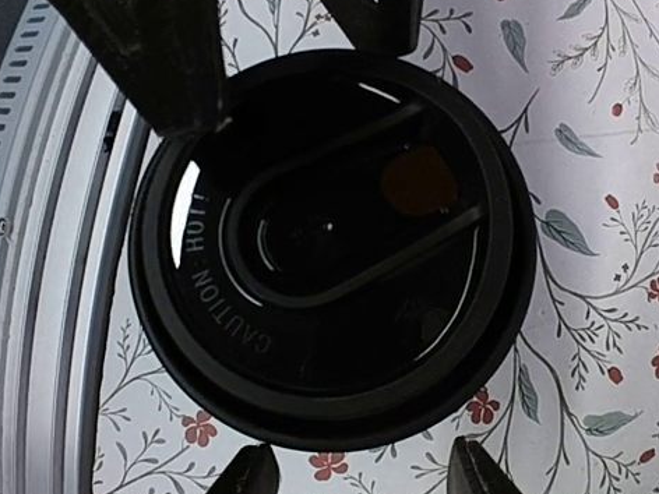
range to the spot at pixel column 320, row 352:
0.083 m
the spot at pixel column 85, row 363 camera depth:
0.223 m
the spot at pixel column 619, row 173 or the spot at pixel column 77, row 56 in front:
the spot at pixel column 619, row 173
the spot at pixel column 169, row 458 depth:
0.212 m
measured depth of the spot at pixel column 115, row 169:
0.232 m
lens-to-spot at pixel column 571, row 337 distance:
0.196 m
